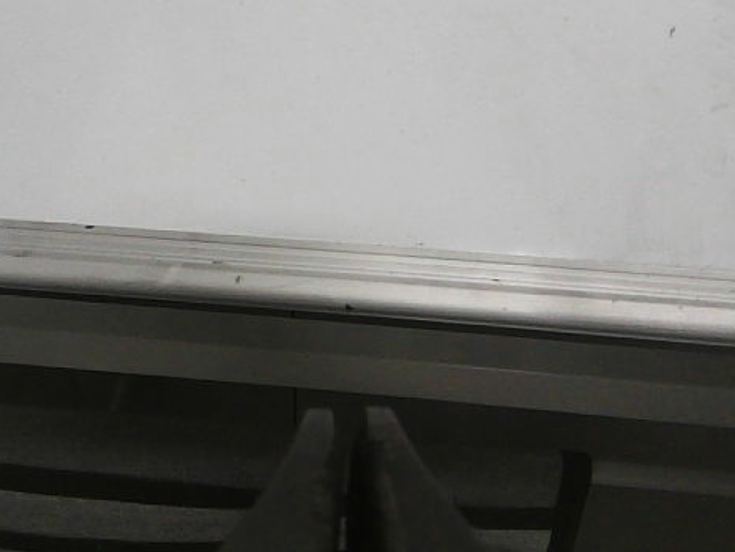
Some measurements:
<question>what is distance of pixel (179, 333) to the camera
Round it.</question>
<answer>roughly 10 in</answer>
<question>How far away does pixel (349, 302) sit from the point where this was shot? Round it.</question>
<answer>roughly 9 in</answer>
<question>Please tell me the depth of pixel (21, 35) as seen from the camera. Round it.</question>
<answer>roughly 10 in</answer>
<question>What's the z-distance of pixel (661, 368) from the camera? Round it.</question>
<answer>roughly 9 in</answer>
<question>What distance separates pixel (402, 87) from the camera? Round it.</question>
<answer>roughly 9 in</answer>
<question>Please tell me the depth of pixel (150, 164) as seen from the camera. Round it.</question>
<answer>roughly 9 in</answer>
